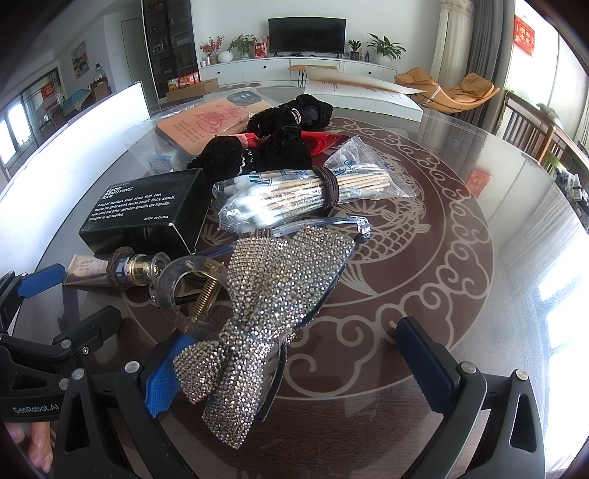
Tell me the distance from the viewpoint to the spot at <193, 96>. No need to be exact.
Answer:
207cm
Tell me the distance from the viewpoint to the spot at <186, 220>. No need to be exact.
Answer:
13cm
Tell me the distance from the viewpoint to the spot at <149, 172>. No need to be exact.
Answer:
21cm
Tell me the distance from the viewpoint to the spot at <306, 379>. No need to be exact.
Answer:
10cm
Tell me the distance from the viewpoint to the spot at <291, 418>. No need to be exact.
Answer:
9cm
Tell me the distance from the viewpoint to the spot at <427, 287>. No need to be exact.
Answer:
13cm
